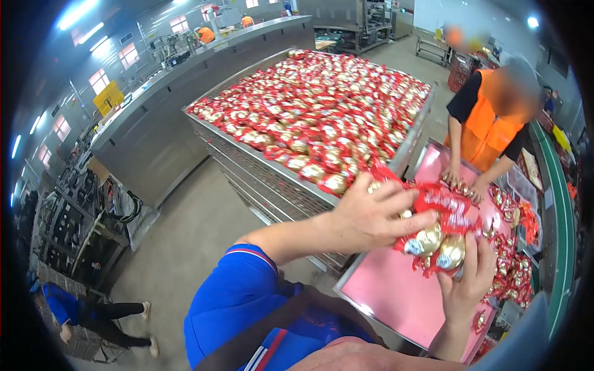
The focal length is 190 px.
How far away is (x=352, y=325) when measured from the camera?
27.8 centimetres

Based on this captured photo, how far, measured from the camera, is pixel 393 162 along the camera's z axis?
1.297ft

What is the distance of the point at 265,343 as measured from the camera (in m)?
0.14

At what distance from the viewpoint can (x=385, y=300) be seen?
0.59 metres

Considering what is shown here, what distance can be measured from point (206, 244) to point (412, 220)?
6.852ft

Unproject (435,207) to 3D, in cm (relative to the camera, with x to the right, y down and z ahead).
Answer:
(16.9, 2.6, 20.0)

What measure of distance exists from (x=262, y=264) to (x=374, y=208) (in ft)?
0.65

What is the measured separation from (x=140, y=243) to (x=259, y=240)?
90.76 inches

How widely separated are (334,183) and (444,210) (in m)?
0.23

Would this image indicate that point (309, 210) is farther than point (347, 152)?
Yes

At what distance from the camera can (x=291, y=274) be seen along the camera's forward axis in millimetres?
1472

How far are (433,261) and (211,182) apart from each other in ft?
7.38

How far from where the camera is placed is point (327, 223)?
25.2cm

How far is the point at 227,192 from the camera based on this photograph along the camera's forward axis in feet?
6.63

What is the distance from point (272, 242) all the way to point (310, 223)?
0.09 m

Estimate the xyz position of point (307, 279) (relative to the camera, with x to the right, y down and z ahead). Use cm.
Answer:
(3.4, 74.7, 139.9)

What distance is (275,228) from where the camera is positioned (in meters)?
0.31

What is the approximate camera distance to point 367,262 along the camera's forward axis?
0.66m

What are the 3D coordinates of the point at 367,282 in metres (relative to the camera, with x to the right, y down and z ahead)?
(0.249, 0.369, 0.636)
